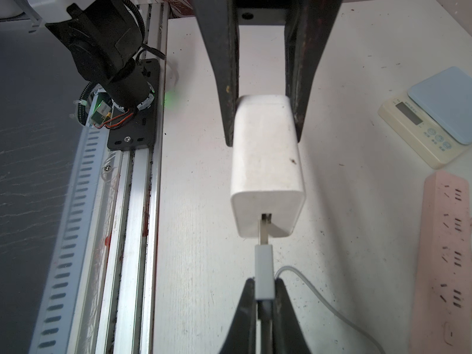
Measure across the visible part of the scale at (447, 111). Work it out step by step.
True size ≈ 12.8 cm
Opposite edges: (423, 81), (469, 145)
Size in the image = sqrt((469 - 423)^2 + (145 - 81)^2) = 79 px
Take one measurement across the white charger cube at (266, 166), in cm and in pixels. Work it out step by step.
True size ≈ 2.9 cm
Opposite edges: (232, 166), (301, 166)
Size in the image = 301 - 232 = 69 px
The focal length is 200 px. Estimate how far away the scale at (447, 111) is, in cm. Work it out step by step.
Depth = focal length * true size / size in the image = 200 * 12.8 / 79 = 32.4 cm
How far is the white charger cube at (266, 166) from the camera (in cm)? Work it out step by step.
Depth = focal length * true size / size in the image = 200 * 2.9 / 69 = 8.4 cm
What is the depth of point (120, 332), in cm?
22.9
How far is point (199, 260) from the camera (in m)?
0.262
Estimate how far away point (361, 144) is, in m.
0.339
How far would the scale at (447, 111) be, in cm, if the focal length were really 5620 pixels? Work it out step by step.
Depth = focal length * true size / size in the image = 5620 * 12.8 / 79 = 910.6 cm
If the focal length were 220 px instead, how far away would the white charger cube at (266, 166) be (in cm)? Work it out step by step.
Depth = focal length * true size / size in the image = 220 * 2.9 / 69 = 9.2 cm
